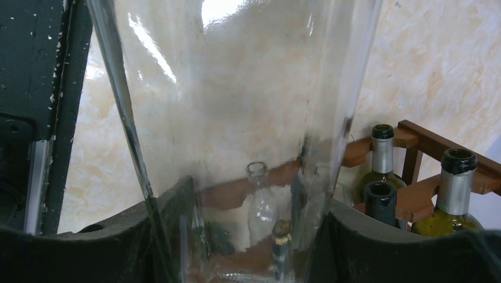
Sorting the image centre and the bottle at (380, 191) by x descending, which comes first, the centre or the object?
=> the object
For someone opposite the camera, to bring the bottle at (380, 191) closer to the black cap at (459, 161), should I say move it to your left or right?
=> left
